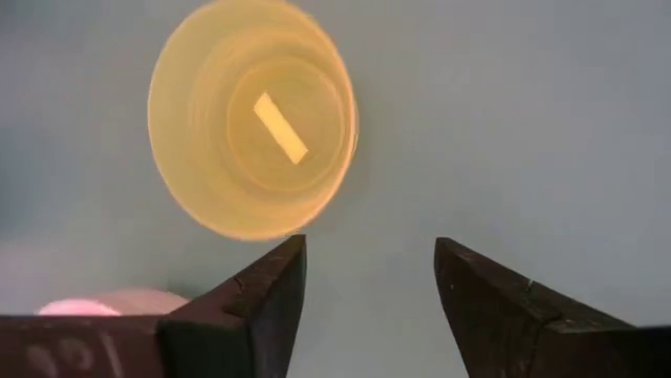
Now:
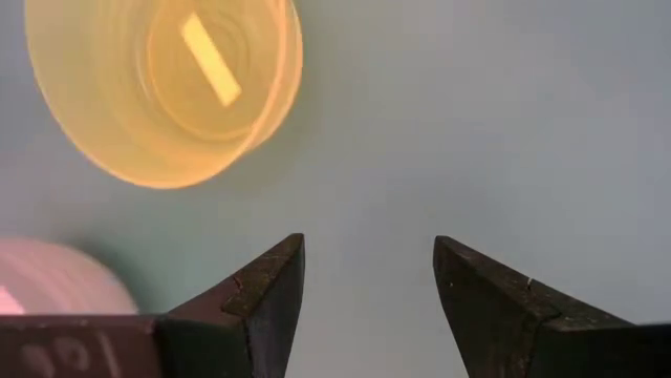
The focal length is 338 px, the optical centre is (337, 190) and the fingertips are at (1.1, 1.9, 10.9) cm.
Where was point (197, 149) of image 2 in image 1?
[276, 202]
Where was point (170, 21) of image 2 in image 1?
[244, 101]
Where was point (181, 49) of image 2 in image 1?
[255, 122]
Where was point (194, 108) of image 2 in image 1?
[269, 168]
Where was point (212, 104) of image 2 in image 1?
[283, 163]
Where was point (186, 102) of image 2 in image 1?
[261, 163]
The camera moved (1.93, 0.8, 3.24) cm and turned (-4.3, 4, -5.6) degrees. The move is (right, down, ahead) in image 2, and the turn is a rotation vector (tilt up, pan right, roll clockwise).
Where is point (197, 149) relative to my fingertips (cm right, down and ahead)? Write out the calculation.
In image 1: (276, 202)
Lens distortion: small
Corrected for the turn = (276, 202) rotated by (4.3, -4, 5.6) degrees = (252, 169)
Disparity in x = 252 - 197 = 55 px
Pixels from centre = 252 - 337 = -85 px
Depth = (focal length * move right - pixels from centre * move ahead) / disparity = (338 * 1.93 - (-85) * 3.24) / 55 = (652.34 - (-275.4)) / 55 = 927.74 / 55 = 16.9 cm
Right of the camera = (x - centre x) * depth / focal length = (197 - 337) * 16.9 / 338 = -7.0 cm
Down from the camera = (y - centre y) * depth / focal length = (149 - 190) * 16.9 / 338 = -2.0 cm
From the fingertips = (right, down, depth) - fingertips = (-7.0, -2.0, 16.9) - (1.1, 1.9, 10.9) = (-8.1, -3.9, 6.0) cm
Between the fingers? no
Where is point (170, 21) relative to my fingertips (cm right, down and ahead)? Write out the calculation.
In image 1: (244, 101)
Lens distortion: small
Corrected for the turn = (244, 101) rotated by (4.3, -4, 5.6) degrees = (226, 61)
Disparity in x = 226 - 170 = 56 px
Pixels from centre = 226 - 337 = -111 px
Depth = (focal length * move right - pixels from centre * move ahead) / disparity = (338 * 1.93 - (-111) * 3.24) / 56 = (652.34 - (-359.64)) / 56 = 1011.98 / 56 = 18.1 cm
Right of the camera = (x - centre x) * depth / focal length = (170 - 337) * 18.1 / 338 = -8.9 cm
Down from the camera = (y - centre y) * depth / focal length = (21 - 190) * 18.1 / 338 = -9.1 cm
From the fingertips = (right, down, depth) - fingertips = (-8.9, -9.1, 18.1) - (1.1, 1.9, 10.9) = (-10.0, -11.0, 7.2) cm
Between the fingers? no
